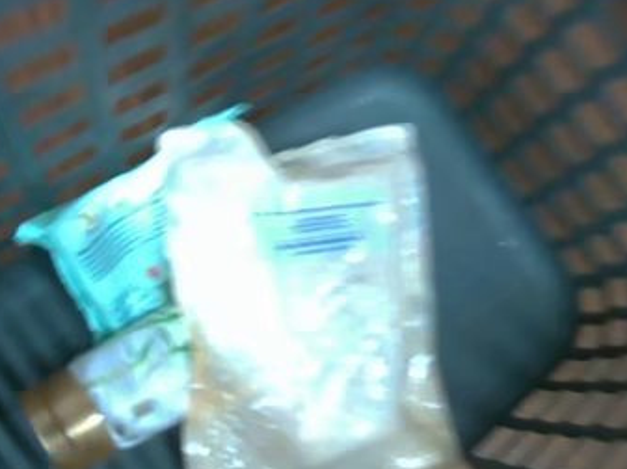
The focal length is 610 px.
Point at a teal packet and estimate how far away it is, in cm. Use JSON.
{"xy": [99, 235], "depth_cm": 28.4}
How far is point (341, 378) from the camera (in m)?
0.316
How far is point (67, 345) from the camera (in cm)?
31.3
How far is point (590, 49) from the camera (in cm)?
30.4
